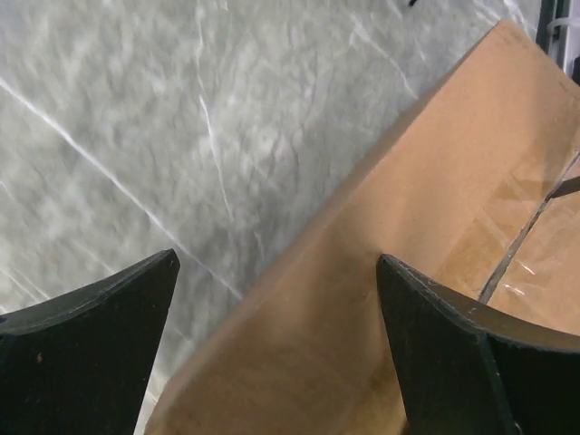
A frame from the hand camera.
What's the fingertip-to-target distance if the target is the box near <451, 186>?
3.4in
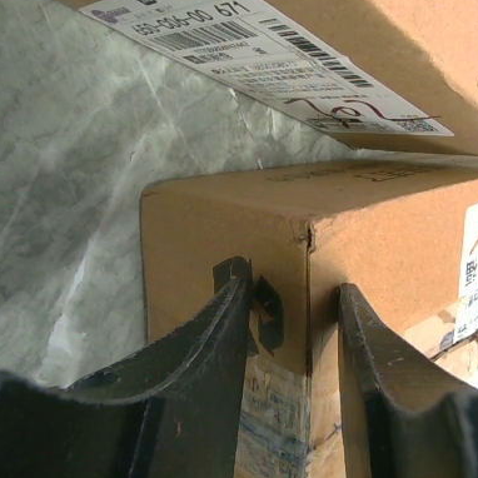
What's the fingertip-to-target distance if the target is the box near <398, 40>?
3.0in
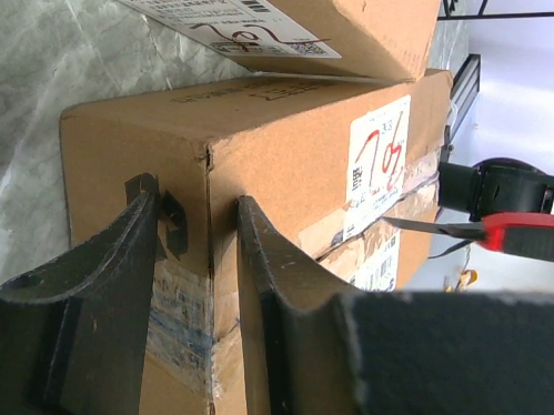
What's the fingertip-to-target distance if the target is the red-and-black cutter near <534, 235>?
6.4in
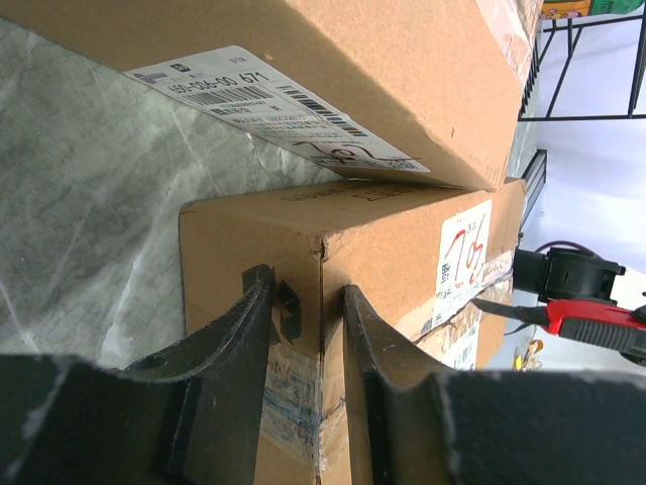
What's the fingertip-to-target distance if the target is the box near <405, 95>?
3.0in
